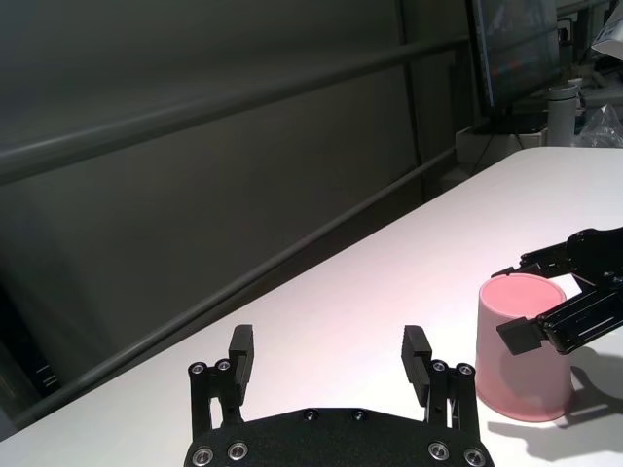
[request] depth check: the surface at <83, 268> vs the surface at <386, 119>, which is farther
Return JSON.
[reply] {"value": "surface at <386, 119>"}
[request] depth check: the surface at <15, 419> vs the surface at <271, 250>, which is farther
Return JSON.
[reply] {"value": "surface at <271, 250>"}
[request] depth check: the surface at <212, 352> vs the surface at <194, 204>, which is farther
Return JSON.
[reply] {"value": "surface at <194, 204>"}
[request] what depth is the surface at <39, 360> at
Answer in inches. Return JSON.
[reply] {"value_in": 29.7}
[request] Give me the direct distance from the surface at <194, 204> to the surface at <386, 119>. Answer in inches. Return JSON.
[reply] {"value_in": 31.0}
